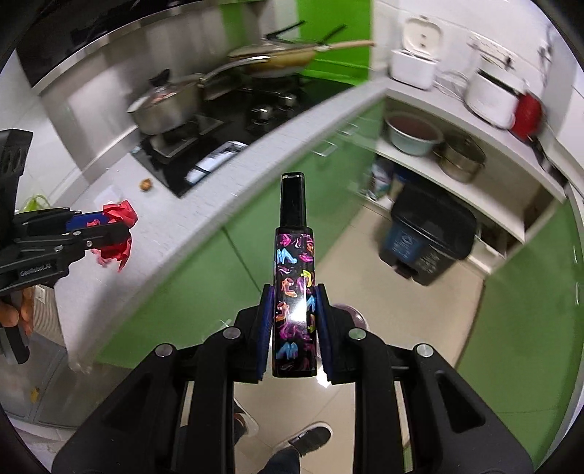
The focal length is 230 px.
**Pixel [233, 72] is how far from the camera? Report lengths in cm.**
It's roughly 72.7 cm from the lens.

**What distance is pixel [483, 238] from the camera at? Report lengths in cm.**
Around 99.2 cm.

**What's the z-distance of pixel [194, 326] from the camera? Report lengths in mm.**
502 mm from the camera.

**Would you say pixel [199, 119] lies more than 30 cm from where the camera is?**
Yes.

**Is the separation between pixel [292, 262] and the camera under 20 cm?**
Yes.

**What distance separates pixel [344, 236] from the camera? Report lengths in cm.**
Maybe 125.3 cm.

